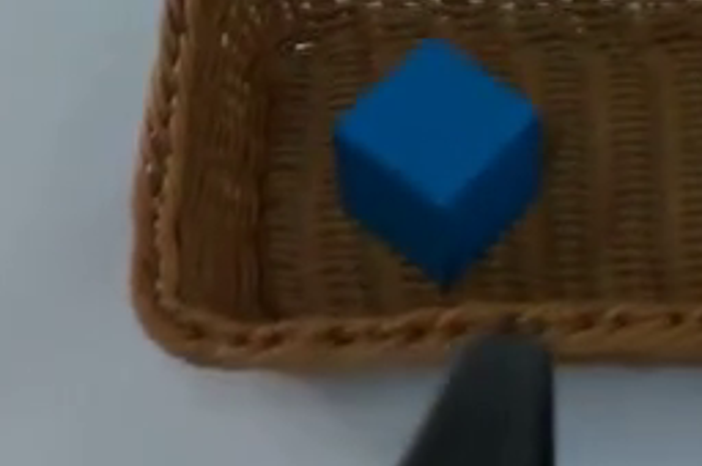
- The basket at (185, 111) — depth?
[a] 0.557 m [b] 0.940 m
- [a] 0.557 m
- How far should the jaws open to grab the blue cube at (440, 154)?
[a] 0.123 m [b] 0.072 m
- [b] 0.072 m
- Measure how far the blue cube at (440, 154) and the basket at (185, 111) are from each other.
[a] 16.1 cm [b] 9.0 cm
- [b] 9.0 cm
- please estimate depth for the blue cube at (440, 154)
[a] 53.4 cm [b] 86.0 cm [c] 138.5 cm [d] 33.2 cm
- [a] 53.4 cm
